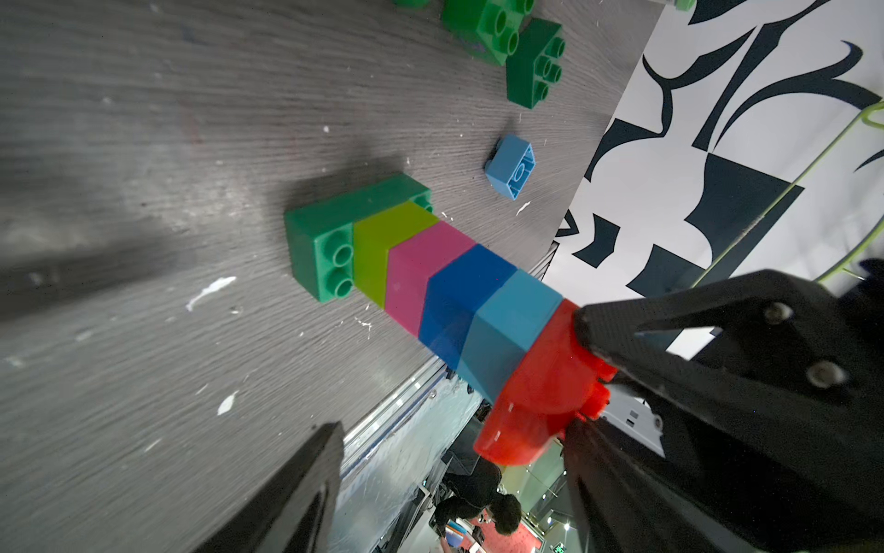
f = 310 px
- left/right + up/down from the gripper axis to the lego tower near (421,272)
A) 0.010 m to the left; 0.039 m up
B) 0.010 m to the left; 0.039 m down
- A
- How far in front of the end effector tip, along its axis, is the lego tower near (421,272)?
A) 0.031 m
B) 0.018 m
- A
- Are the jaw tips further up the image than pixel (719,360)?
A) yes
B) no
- B
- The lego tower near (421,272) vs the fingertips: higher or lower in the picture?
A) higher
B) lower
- A
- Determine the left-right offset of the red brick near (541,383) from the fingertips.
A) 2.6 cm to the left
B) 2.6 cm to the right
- B
